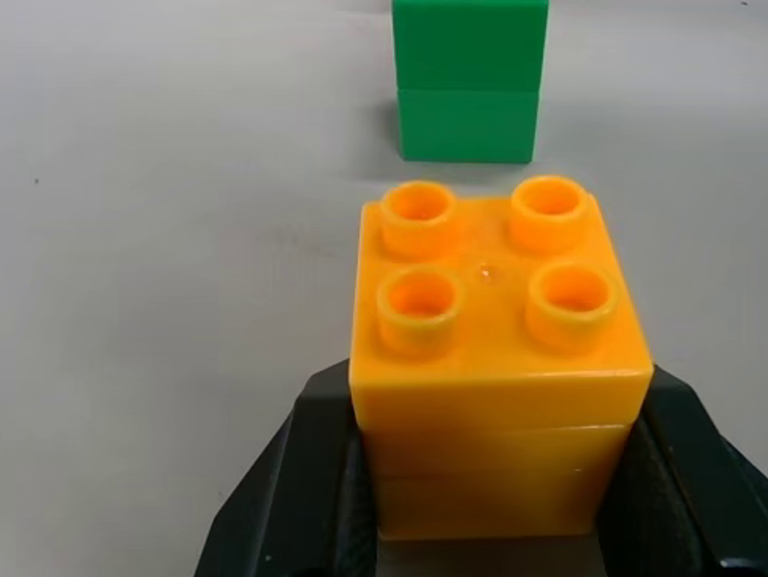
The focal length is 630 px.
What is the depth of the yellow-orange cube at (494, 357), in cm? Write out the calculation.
Actual span ≈ 3.3 cm
Opposite edges: (351, 363), (650, 352)
Span in pixels = √((650 − 351)² + (363 − 352)²) = 299 px
Depth = focal length × actual span / span in pixels = 630 × 3.3 / 299 = 7.0 cm
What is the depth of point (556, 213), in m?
0.086
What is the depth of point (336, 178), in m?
0.153
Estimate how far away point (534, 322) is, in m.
0.070
